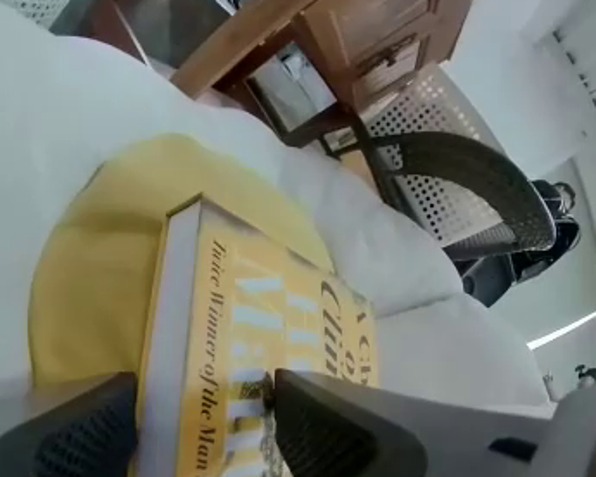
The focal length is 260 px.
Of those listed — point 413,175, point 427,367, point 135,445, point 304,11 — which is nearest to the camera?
point 135,445

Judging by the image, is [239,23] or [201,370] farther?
[239,23]

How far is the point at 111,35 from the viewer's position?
0.339 metres

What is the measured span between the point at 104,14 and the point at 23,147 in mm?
514

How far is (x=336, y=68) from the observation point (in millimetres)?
446

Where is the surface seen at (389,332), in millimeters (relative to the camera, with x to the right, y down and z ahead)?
(132, 129, 368)

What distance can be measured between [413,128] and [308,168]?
0.263 metres

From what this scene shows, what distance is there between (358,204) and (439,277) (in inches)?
7.57

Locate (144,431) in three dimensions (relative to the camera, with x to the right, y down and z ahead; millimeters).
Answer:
(-55, 78, 76)

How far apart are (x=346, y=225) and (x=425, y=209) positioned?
0.206 m

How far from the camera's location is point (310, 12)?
0.281m

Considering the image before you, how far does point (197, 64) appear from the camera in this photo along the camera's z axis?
30.6 centimetres

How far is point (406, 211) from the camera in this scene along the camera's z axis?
0.513 metres

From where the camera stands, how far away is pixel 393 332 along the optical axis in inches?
14.59

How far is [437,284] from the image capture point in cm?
45.3

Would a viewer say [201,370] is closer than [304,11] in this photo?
Yes

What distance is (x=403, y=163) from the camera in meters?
0.480

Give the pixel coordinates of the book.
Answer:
(242,377)
